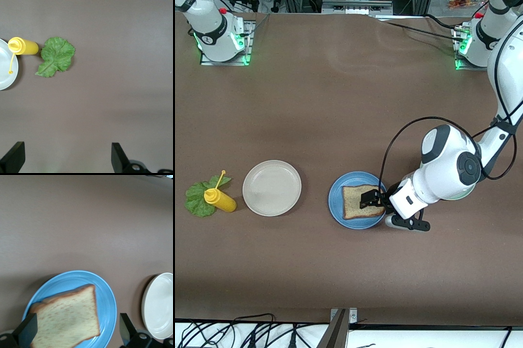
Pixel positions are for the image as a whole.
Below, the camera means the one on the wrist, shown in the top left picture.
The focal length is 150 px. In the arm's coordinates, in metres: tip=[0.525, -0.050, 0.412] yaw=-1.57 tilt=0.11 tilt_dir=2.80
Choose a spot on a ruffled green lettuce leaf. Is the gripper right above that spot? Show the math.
Ruffled green lettuce leaf: at (55, 56)
Spot straight below the gripper: (79, 85)
Gap right in the image ≈ -0.082 m
Gap up in the image ≈ 0.106 m
Image right, in the arm's axes = (cos(yaw), sin(yaw)) = (cos(-1.57), sin(-1.57)) = (0.001, -1.000)
Image up, in the arm's axes = (-sin(yaw), cos(yaw)) = (1.000, 0.001)
Move = gap right × image right + gap up × image up = -0.082 × (0.001, -1.000) + 0.106 × (1.000, 0.001) = (0.106, 0.082) m
New position = tip + move = (0.525, -0.050) + (0.106, 0.082) = (0.631, 0.032) m
Distance to move = √(0.106² + 0.082²) = 0.134 m
Lined up (within 0.02 m)? 0.134 ≥ 0.02, so no
